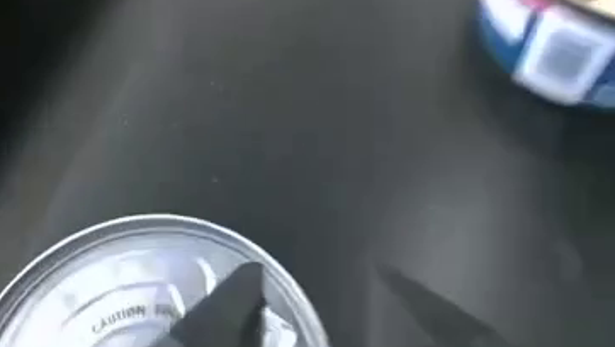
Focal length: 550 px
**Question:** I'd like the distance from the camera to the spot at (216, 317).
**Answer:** 3.0 inches

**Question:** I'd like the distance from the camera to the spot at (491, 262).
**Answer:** 6.0 inches

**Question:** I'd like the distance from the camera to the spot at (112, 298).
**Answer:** 5.9 inches

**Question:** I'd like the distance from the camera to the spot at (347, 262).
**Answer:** 6.1 inches

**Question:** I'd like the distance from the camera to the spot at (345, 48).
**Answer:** 7.3 inches

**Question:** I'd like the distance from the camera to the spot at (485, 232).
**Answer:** 6.1 inches

